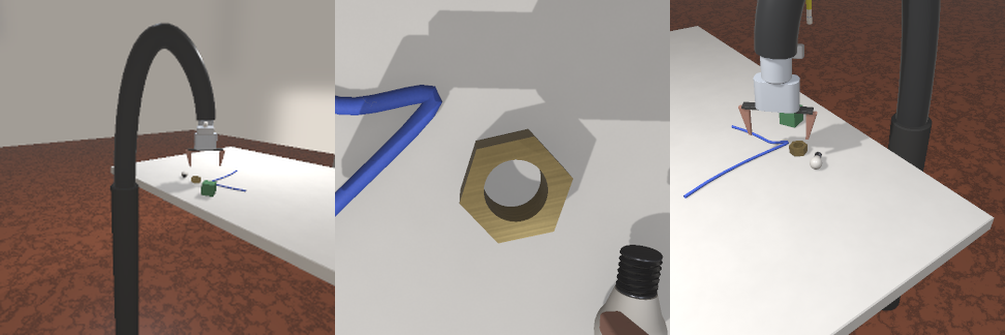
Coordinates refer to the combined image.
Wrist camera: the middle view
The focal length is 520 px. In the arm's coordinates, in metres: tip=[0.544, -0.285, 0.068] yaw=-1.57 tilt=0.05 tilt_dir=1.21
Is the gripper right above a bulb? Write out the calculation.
Bulb: pixel (638, 289)
Going straight down, the gripper lands at: (423, 250)
Offset right in the picture: about 0.073 m
Offset up in the picture: about -0.007 m
Picture right, in the arm's axes = (cos(yaw), sin(yaw)) = (cos(-1.57), sin(-1.57)) = (0.001, -1.000)
Picture up, in the arm's axes = (-sin(yaw), cos(yaw)) = (1.000, 0.001)
Move = offset right * picture right + offset up * picture up = 0.073 * (0.001, -1.000) + (-0.007) * (1.000, 0.001) = (-0.007, -0.073) m
Goal = tip + move = (0.544, -0.285) + (-0.007, -0.073) = (0.537, -0.358) m
Length of the move = sqrt((-0.007)^2 + (-0.073)^2) = 0.073 m
Lined up (within 0.02 m)? 0.073 >= 0.02, so no
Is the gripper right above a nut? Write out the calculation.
Nut: pixel (527, 213)
Going straight down, the gripper lands at: (423, 250)
Offset right in the picture: about 0.036 m
Offset up in the picture: about 0.017 m
Picture right, in the arm's axes = (cos(yaw), sin(yaw)) = (cos(-1.57), sin(-1.57)) = (0.001, -1.000)
Picture up, in the arm's axes = (-sin(yaw), cos(yaw)) = (1.000, 0.001)
Move = offset right * picture right + offset up * picture up = 0.036 * (0.001, -1.000) + 0.017 * (1.000, 0.001) = (0.017, -0.036) m
Goal = tip + move = (0.544, -0.285) + (0.017, -0.036) = (0.561, -0.321) m
Length of the move = sqrt(0.017^2 + (-0.036)^2) = 0.040 m
Lined up (within 0.02 m)? 0.040 >= 0.02, so no
